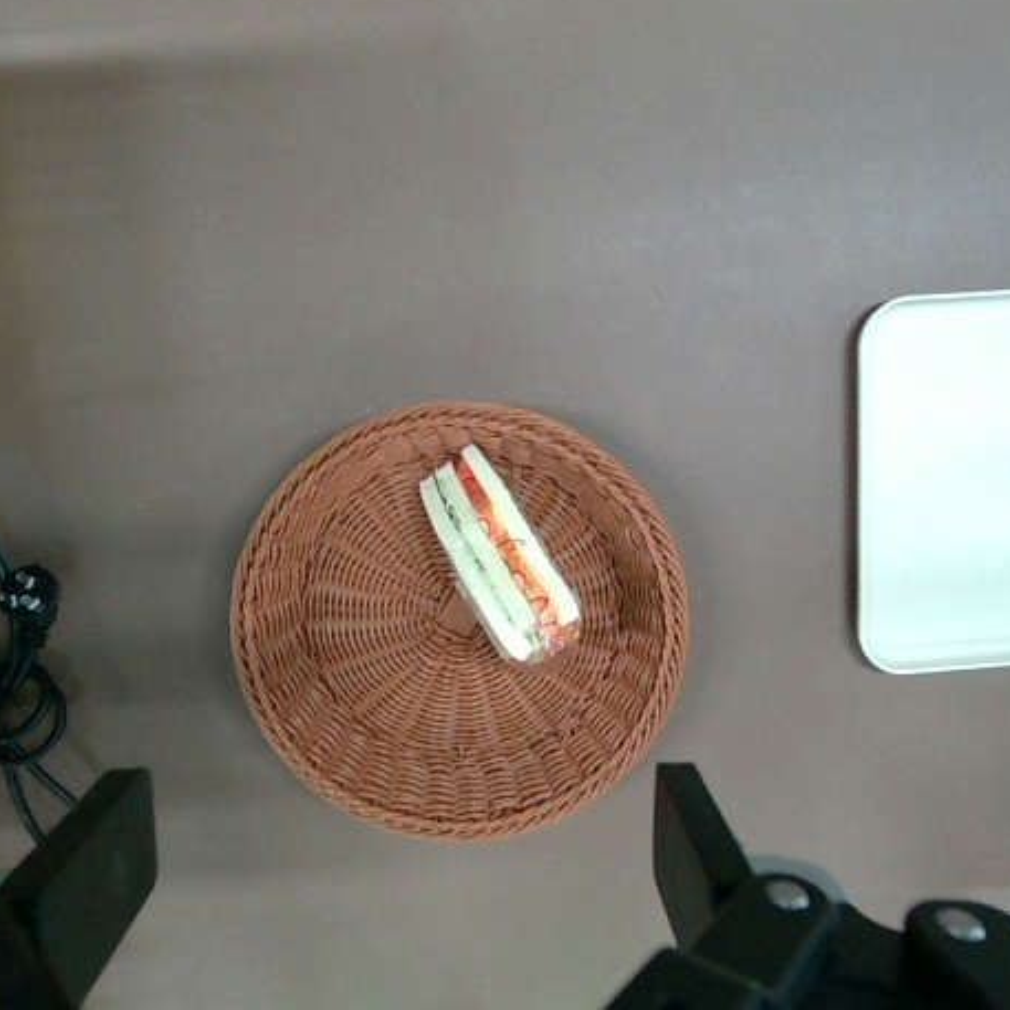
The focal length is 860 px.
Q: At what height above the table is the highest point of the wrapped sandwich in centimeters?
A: 13.5 centimetres
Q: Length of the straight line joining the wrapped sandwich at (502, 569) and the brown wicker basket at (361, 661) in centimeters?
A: 15.9 centimetres
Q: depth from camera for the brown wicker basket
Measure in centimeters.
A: 59.2 centimetres
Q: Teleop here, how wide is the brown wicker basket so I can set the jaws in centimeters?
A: 28.8 centimetres
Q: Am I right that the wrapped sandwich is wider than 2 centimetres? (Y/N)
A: Y
